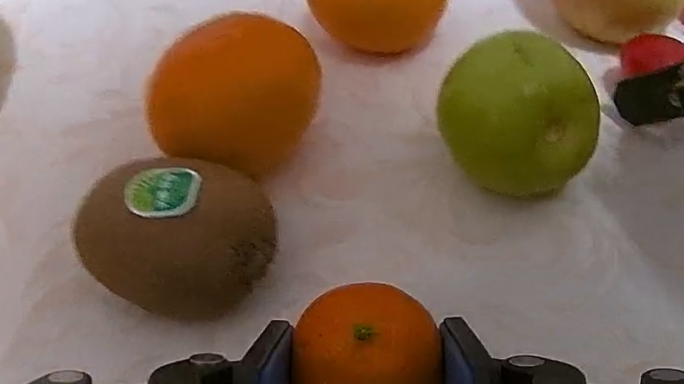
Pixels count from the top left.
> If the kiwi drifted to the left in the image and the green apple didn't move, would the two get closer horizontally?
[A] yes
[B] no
[B]
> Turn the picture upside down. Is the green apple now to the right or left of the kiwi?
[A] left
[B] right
[A]
